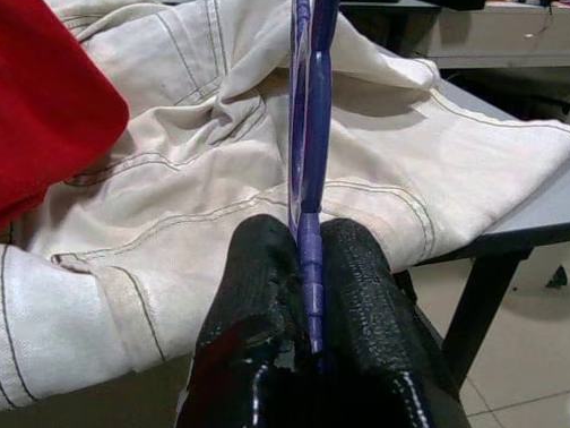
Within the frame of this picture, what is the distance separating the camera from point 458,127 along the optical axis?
37.3 cm

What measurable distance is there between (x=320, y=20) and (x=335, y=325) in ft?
0.159

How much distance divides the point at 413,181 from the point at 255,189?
0.088 m

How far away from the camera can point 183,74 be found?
11.72 inches

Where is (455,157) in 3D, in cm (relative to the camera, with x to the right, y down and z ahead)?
(11.3, -3.8, 31.3)

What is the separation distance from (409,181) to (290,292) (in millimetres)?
189

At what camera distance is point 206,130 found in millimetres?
295

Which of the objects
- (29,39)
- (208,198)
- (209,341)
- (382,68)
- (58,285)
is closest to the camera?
(209,341)

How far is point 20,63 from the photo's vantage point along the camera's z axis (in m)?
0.188

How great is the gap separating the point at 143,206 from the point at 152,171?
0.072ft

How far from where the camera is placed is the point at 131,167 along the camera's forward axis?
24.7 centimetres

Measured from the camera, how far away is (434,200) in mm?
241

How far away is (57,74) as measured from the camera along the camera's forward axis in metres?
0.202

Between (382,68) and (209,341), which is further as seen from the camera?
(382,68)

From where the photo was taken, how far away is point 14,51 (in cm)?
18.6

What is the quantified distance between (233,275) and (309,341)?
17mm

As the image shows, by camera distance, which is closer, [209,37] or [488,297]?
[209,37]

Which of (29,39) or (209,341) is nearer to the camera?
(209,341)

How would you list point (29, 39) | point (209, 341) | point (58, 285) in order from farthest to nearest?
1. point (29, 39)
2. point (58, 285)
3. point (209, 341)

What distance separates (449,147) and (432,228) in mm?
133

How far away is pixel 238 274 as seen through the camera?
0.238 ft

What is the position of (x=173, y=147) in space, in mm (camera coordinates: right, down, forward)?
(-70, -41, 278)

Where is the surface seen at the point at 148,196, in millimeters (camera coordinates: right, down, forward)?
(-71, -9, 233)
